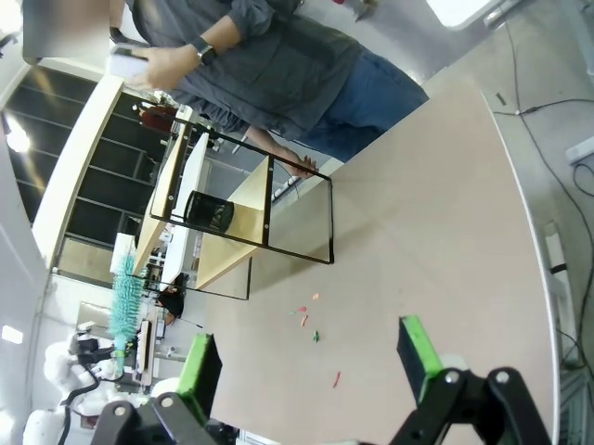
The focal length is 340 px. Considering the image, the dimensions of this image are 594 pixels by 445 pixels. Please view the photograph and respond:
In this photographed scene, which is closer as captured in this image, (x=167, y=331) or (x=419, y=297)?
(x=419, y=297)

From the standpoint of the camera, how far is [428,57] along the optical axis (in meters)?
1.767

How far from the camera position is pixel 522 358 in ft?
0.996

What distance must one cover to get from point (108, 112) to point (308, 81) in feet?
20.298

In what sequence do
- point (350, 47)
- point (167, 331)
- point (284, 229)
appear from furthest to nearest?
point (167, 331), point (284, 229), point (350, 47)

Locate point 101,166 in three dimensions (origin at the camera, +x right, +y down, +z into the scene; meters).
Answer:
(-3.524, -1.134, 5.236)

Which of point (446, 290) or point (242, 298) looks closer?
point (446, 290)

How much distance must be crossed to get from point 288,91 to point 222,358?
0.832m

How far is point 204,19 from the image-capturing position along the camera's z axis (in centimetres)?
63.3

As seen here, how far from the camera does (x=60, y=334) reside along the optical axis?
445.7 cm

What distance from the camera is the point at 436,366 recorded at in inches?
3.87

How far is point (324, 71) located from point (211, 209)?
42.3cm

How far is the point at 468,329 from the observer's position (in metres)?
0.380

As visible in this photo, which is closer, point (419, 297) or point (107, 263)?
point (419, 297)

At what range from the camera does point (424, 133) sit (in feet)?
1.749

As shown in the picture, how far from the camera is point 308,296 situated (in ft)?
2.332

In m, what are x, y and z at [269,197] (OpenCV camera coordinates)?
(-0.053, -0.062, 0.633)

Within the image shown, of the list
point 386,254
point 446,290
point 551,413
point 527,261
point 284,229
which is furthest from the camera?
point 284,229

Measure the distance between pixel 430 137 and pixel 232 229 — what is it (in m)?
0.453

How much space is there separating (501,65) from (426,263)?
57.17 inches

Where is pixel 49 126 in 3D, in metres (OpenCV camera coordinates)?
(-4.523, -1.879, 4.704)

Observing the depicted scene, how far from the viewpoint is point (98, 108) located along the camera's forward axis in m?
5.289

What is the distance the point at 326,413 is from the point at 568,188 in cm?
116.3
